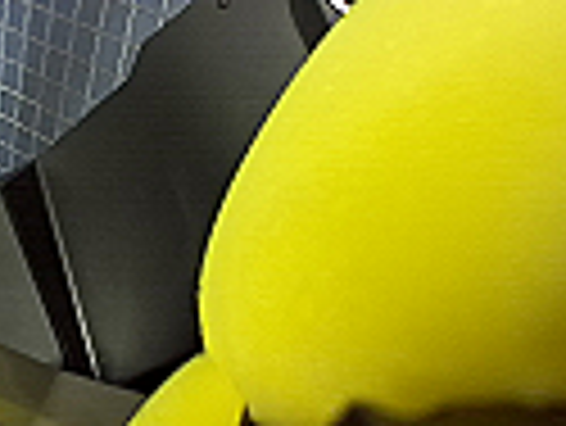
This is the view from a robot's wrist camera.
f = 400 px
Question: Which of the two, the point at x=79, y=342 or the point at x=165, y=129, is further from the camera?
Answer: Of the pair the point at x=79, y=342 and the point at x=165, y=129, the one farther out is the point at x=79, y=342.

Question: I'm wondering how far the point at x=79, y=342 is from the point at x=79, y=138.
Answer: In the real scene, the point at x=79, y=138 and the point at x=79, y=342 are separated by 19.9 centimetres, point to point.

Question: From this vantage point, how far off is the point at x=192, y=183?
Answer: The depth at the point at x=192, y=183 is 26.5 centimetres.

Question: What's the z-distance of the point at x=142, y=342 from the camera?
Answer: From where the picture was taken, the point at x=142, y=342 is about 33.9 centimetres away.

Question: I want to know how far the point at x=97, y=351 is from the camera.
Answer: In camera coordinates, the point at x=97, y=351 has a depth of 36.3 centimetres.

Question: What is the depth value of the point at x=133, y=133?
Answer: The estimated depth of the point at x=133, y=133 from the camera is 33.4 centimetres.

